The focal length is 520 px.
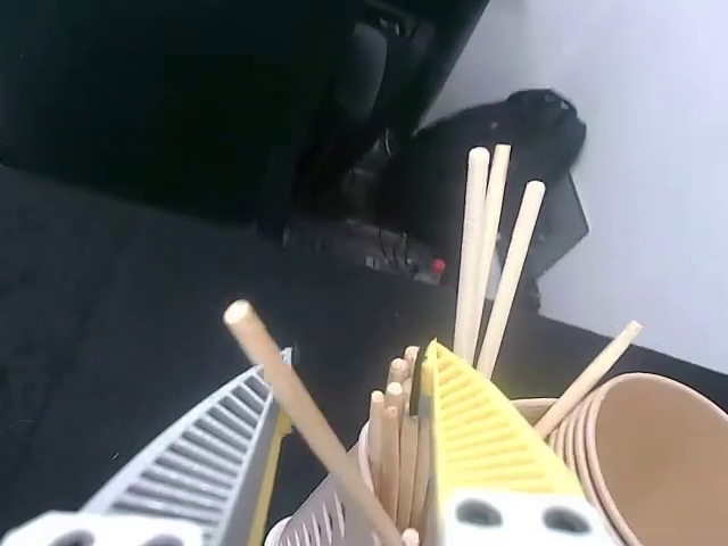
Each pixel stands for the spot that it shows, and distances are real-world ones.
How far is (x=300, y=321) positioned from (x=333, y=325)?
2.5 cm

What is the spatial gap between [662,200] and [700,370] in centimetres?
46.3

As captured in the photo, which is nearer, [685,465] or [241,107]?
[685,465]

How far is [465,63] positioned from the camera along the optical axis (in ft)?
4.855

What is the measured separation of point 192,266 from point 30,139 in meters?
0.376

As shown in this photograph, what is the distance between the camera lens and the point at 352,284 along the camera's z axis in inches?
15.82

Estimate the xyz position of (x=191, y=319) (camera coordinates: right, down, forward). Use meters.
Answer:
(-0.106, 0.035, 0.343)

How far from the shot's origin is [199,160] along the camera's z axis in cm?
63.3

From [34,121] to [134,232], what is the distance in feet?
1.048

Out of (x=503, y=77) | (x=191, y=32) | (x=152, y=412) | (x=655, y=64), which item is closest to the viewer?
(x=152, y=412)

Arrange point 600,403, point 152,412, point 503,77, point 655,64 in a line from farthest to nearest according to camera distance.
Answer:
point 503,77 > point 655,64 > point 152,412 > point 600,403

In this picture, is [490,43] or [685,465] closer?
[685,465]

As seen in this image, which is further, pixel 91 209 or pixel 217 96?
pixel 217 96

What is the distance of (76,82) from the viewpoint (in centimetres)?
53.7

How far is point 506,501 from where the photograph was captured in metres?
0.076

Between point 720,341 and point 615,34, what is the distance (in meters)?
0.601

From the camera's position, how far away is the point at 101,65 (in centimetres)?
52.0

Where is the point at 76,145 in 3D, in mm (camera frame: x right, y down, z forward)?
(-319, -141, 603)

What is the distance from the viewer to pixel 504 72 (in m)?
1.306

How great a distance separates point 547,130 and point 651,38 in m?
0.227

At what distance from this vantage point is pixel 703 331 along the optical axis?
72.9cm

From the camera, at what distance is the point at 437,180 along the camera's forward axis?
3.895 feet

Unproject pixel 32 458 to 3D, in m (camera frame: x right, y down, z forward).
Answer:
(-0.166, 0.100, 0.269)
